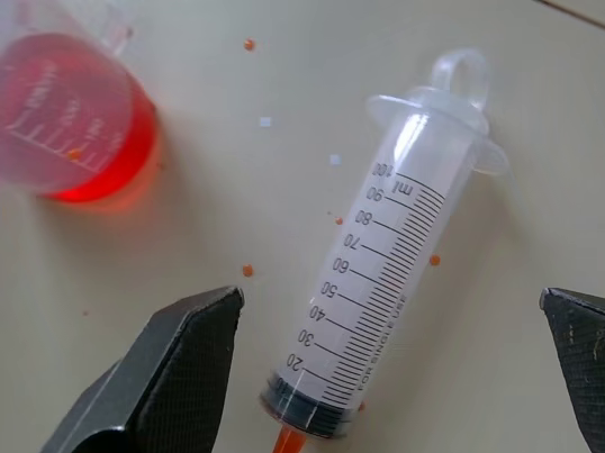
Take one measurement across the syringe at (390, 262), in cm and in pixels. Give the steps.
Actual size: about 17.4 cm
Endpoints: (326, 438), (469, 49)
Size in pixels = sqrt((469 - 326)^2 + (438 - 49)^2) = 414 px
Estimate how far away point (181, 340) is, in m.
0.07
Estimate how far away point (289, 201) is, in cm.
19.4
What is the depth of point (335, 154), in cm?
19.4
